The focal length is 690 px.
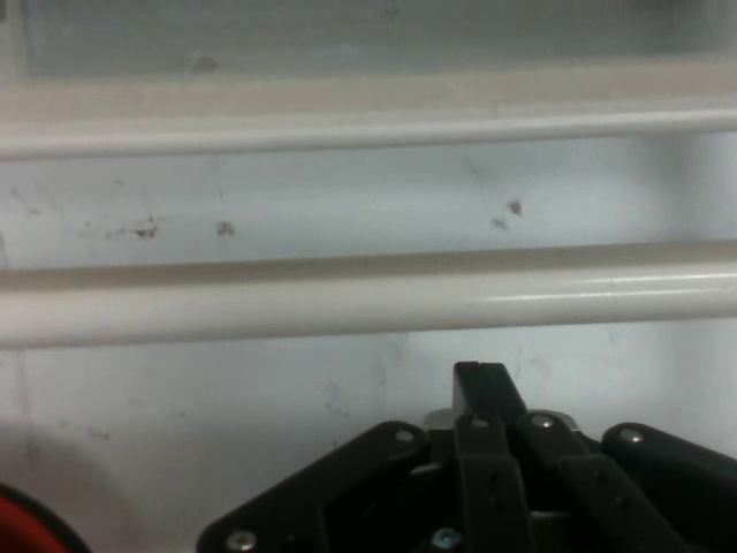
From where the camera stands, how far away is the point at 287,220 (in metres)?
0.302

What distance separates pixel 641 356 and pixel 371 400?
117 millimetres

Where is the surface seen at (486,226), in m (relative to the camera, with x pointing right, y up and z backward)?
(0.051, 0.022, -0.304)

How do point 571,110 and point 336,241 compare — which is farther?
point 336,241

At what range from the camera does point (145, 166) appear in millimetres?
302

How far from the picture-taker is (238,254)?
300 millimetres

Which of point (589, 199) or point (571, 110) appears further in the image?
point (589, 199)

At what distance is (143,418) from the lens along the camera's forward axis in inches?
11.40

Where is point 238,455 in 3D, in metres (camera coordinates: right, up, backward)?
(-0.055, -0.076, -0.294)

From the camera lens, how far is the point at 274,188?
0.302 m

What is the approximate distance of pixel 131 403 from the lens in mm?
290

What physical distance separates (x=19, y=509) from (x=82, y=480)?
0.062 meters

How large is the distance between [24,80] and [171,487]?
0.217 meters

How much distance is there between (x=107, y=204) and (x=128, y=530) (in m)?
0.136

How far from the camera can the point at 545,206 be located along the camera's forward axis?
1.001 feet

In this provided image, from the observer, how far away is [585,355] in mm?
298

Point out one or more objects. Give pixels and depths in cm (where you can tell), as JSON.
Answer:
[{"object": "handle", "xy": [347, 302]}, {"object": "red bowl", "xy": [25, 528], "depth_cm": 22.4}]
